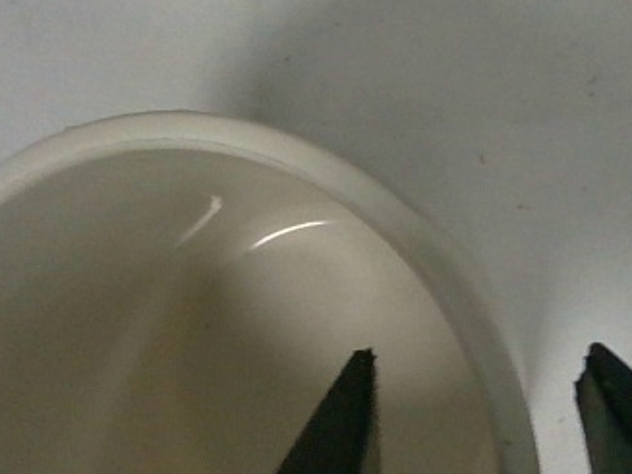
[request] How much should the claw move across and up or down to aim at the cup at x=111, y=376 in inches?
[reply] left: 2.5 in, then down: 1.6 in
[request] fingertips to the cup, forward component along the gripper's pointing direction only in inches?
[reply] 1.6 in
